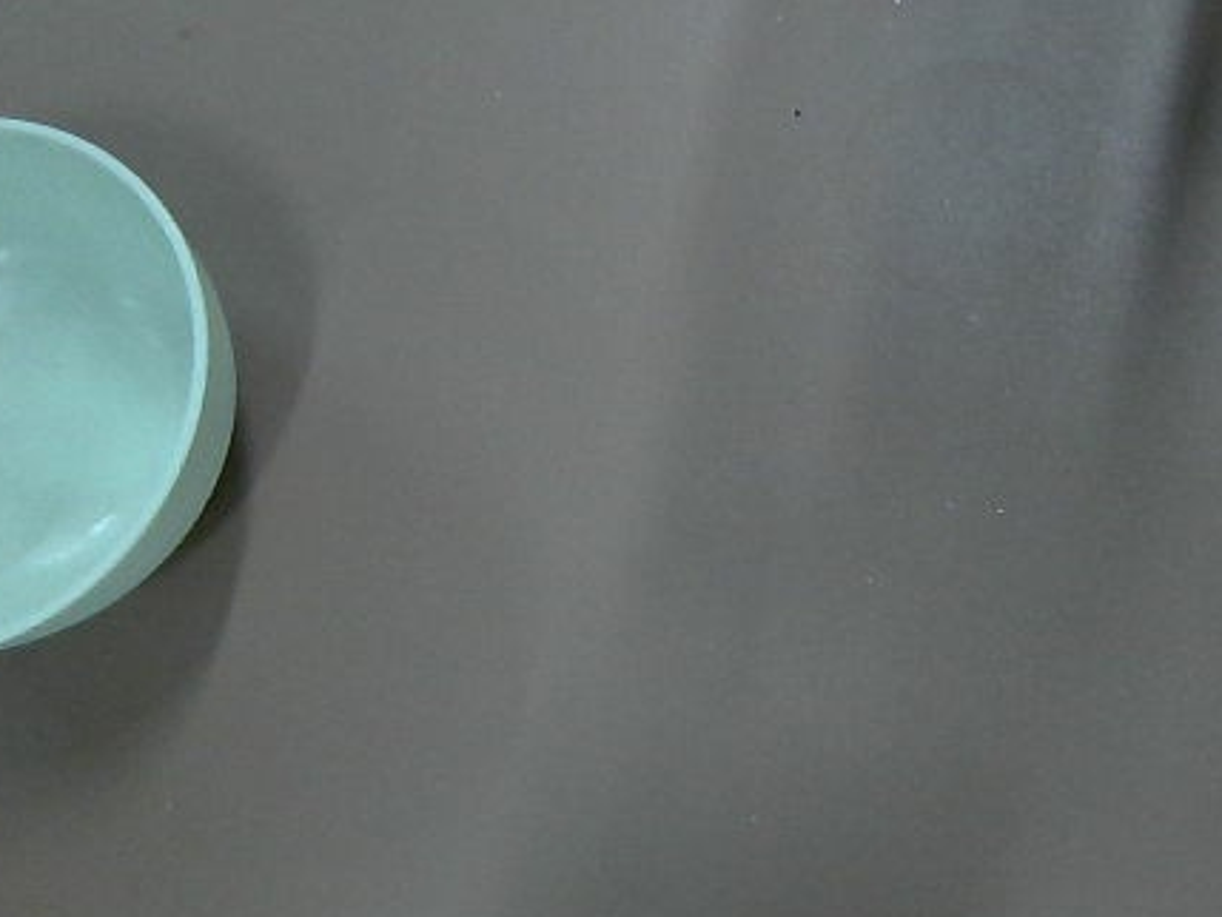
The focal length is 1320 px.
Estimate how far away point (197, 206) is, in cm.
37.7
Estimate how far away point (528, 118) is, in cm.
37.4
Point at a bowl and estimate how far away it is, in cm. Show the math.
Position in the image: (47, 331)
Edges: (49, 129), (49, 630)
Span in the image = 630 - 129 = 501 px
Real span ≈ 12.5 cm
Distance from the camera = focal length · real span / span in the image = 1320 · 12.5 / 501 = 32.9 cm
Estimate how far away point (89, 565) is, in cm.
35.1
